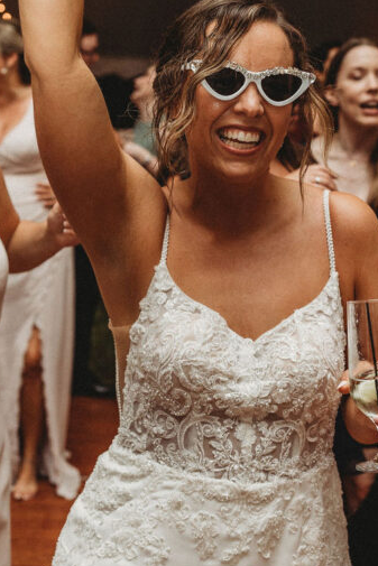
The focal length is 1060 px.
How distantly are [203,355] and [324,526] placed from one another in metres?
0.34

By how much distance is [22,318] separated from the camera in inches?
170

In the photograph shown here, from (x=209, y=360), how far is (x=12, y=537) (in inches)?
102

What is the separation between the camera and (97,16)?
7601mm

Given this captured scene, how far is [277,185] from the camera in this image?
1651 mm

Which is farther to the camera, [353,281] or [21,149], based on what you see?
[21,149]

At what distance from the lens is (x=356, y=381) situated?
4.78 ft

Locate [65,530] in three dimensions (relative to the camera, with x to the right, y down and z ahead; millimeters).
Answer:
(-186, 374, 1607)

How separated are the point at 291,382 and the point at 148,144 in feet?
10.8

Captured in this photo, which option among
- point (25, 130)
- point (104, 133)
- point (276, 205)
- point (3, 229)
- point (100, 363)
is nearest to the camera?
point (104, 133)

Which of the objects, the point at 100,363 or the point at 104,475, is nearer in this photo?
the point at 104,475

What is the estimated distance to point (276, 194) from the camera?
163 cm

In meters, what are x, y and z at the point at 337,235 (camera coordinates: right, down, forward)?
(0.23, -0.07, 1.62)

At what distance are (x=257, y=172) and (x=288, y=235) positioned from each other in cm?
15

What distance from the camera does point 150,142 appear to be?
14.8 feet

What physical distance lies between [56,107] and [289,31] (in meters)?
0.42

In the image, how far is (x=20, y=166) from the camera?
165 inches

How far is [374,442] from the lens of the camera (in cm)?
161

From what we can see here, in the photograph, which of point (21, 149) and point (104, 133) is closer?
point (104, 133)

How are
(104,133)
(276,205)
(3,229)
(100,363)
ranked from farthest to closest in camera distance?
(100,363)
(3,229)
(276,205)
(104,133)

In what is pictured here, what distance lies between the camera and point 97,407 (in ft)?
18.4

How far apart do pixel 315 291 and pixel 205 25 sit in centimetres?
42

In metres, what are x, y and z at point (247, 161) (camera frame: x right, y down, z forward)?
(0.08, -0.17, 1.47)
